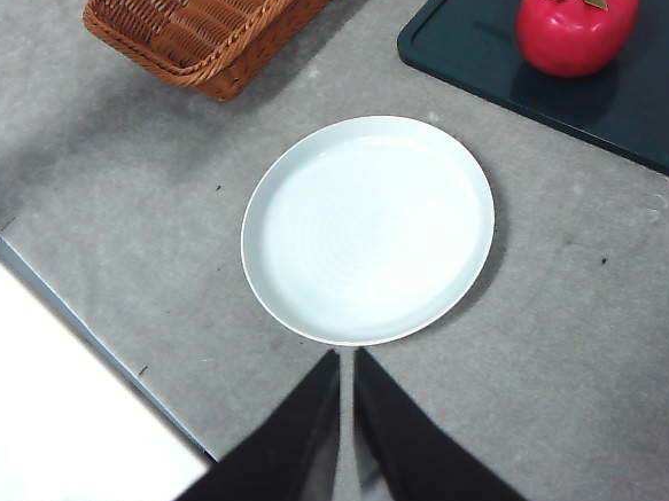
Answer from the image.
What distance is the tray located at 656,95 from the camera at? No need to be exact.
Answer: Its depth is about 37cm.
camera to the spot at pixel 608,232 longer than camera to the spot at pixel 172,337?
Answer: No.
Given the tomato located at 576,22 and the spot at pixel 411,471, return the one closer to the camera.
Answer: The spot at pixel 411,471, it seems.
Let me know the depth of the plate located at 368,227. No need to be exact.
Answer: Its depth is about 38cm.
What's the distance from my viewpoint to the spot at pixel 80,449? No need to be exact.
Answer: Its depth is about 38cm.
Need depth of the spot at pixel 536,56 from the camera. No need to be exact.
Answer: Its depth is about 37cm.
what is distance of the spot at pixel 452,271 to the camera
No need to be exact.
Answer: 35cm.
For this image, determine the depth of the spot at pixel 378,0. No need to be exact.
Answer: I'd estimate 49cm.
